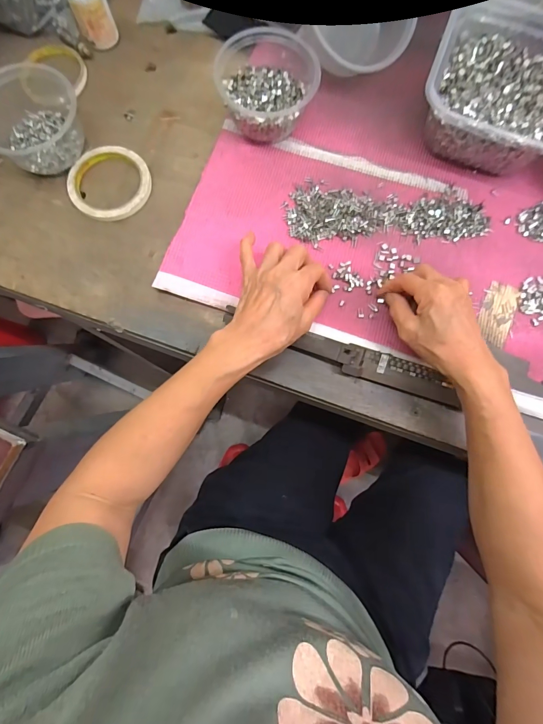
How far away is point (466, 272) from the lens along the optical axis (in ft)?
1.35

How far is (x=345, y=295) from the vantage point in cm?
40.2

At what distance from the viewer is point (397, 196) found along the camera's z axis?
16.81 inches

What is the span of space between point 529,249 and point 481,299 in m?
0.09

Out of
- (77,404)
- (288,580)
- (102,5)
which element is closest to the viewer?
(288,580)

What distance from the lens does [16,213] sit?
429mm

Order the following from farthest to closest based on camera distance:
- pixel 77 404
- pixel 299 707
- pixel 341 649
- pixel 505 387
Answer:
pixel 77 404, pixel 505 387, pixel 341 649, pixel 299 707

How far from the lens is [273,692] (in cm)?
22.3

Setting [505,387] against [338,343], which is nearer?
[505,387]

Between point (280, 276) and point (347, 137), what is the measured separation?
9.68 inches

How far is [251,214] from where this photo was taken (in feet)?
1.39

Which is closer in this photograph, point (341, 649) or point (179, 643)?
point (179, 643)

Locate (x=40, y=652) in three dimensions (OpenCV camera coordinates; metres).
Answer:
(-0.122, 0.154, 0.186)

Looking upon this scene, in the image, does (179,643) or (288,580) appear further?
(288,580)

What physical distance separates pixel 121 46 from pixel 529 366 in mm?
661

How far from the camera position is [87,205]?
1.398ft

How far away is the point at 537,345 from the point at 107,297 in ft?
1.62

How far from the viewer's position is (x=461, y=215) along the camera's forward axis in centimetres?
41.3

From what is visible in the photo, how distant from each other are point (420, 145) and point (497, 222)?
0.14 meters

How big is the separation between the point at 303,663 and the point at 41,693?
0.17m

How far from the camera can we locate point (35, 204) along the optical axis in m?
0.43

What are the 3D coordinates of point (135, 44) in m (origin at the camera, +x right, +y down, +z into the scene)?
(-0.185, -0.433, 0.479)

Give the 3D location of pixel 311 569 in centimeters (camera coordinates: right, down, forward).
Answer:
(4.8, 24.8, 42.1)
